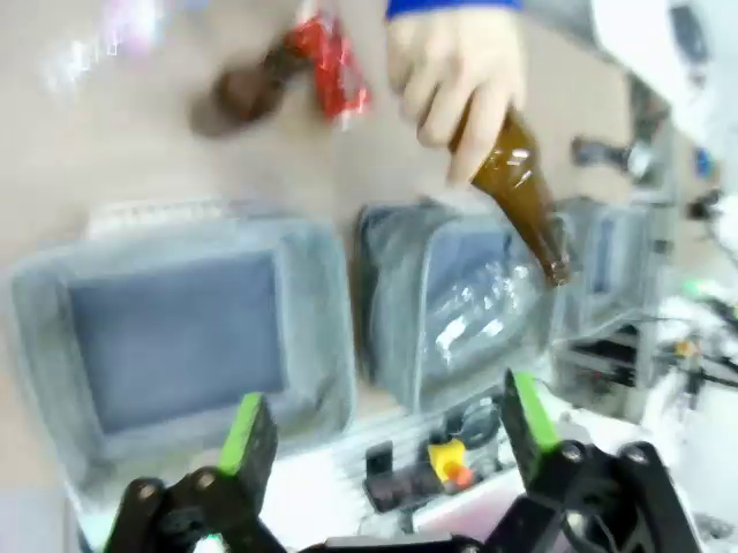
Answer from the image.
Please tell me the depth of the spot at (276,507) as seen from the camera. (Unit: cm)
62.8

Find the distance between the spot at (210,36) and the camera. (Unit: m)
0.332

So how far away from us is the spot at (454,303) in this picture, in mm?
549

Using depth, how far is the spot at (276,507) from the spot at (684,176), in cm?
188.2

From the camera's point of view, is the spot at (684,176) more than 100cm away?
yes

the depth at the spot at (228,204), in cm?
37.8

